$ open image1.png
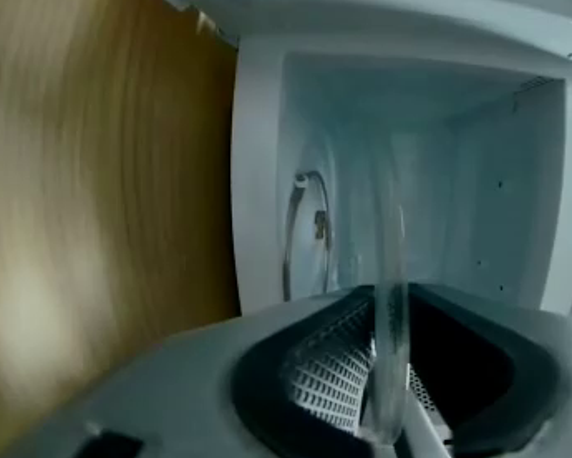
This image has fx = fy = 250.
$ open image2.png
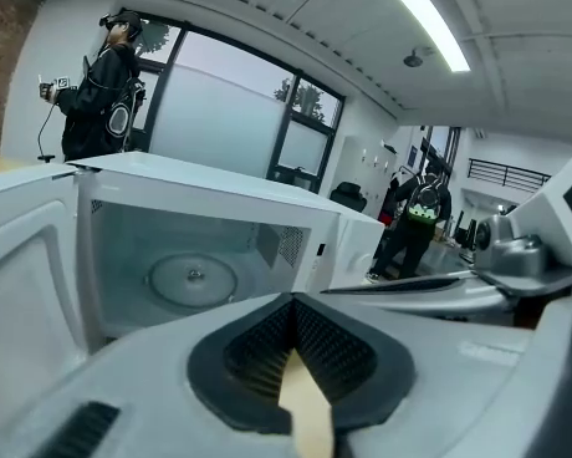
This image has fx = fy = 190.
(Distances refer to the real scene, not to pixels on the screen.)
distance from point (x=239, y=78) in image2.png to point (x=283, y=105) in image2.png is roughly 685 mm
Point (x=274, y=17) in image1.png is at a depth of 97 mm.
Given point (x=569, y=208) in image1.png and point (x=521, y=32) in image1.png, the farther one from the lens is point (x=569, y=208) in image1.png.
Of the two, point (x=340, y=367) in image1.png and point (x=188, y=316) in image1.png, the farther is point (x=188, y=316) in image1.png.
